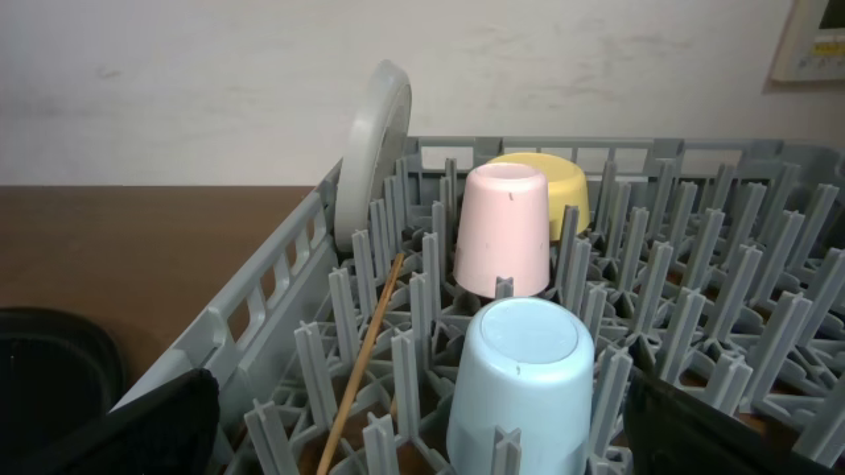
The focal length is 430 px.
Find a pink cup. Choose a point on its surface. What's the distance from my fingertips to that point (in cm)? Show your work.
Where the fingertips would meet: at (417, 393), depth ~ 9.5 cm
Pink cup: at (503, 231), depth ~ 29.6 cm
Ahead = object depth - fingertip depth = 29.6 - 9.5 = 20.1 cm
Right of the fingertips ~ 5.9 cm
Down from the fingertips ~ -3.8 cm
Total distance = sqrt(ahead**2 + right**2 + down**2) = sqrt(20.1**2 + 5.9**2 + (-3.8)**2) = 21.3 cm
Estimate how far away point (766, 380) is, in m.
0.261
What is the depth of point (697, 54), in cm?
50.4
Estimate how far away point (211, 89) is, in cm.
59.8
